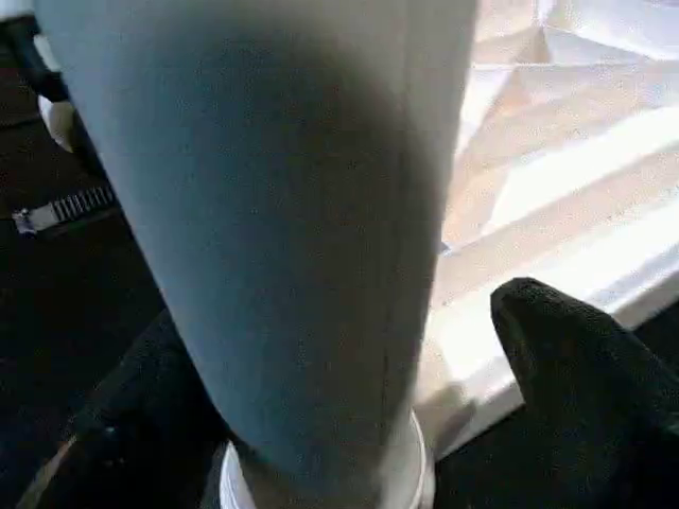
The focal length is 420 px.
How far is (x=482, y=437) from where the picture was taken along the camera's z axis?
0.16 meters

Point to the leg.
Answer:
[288,212]

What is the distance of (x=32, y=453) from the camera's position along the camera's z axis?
166 millimetres

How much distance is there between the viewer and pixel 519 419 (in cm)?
16.7

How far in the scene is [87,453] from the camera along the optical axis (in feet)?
0.18

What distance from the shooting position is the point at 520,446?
160mm

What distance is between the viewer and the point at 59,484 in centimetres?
5.2

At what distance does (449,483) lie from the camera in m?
0.15

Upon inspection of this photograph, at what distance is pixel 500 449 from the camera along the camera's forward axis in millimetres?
160
